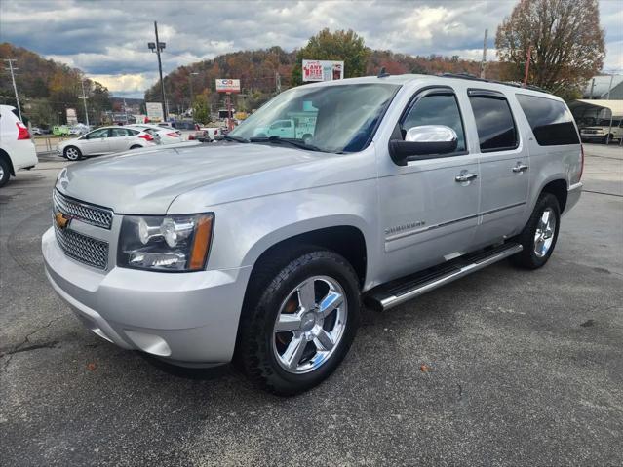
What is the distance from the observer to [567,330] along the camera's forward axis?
3.46 m

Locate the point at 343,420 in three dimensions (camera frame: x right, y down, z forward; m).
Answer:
(0.17, 1.00, 2.37)

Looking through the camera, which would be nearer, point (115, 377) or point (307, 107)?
point (115, 377)

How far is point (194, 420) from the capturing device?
2.37 m

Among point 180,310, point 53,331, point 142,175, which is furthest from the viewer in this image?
point 53,331

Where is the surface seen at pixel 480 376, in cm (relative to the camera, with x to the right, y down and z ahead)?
(106, 90, 279)

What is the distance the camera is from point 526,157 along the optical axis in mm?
4072

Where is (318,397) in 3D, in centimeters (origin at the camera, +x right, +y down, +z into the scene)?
(4, 94, 257)

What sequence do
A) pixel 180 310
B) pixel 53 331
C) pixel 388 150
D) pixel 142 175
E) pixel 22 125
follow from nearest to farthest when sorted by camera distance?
pixel 180 310 → pixel 142 175 → pixel 388 150 → pixel 53 331 → pixel 22 125

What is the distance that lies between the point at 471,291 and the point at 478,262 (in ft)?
2.03

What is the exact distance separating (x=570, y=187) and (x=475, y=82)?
6.95 feet

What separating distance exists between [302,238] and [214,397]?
1047mm

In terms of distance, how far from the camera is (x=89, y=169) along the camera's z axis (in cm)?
260

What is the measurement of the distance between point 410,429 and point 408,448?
15 cm

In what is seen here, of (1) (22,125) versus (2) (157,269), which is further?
(1) (22,125)

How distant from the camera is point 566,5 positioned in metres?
36.8

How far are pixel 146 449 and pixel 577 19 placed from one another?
45.3 metres

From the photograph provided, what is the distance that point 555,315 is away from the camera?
3.73 m

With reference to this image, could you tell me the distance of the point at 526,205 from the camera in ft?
13.8

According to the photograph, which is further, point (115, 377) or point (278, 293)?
point (115, 377)

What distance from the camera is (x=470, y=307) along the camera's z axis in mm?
3852

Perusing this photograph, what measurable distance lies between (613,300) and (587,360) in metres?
1.41

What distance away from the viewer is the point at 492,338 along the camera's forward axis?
3297 mm
